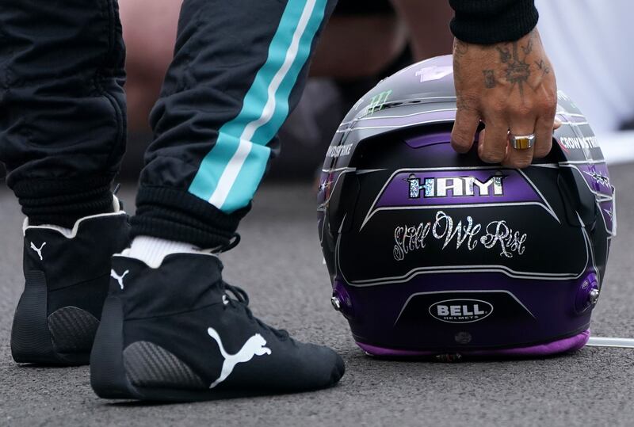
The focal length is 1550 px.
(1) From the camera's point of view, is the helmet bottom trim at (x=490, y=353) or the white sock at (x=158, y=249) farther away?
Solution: The helmet bottom trim.
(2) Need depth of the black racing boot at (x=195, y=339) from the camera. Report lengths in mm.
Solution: 1414 millimeters.
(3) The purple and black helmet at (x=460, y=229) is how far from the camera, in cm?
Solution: 158.1 centimeters.
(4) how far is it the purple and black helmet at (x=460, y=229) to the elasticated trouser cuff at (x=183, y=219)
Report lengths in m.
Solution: 0.332 meters.
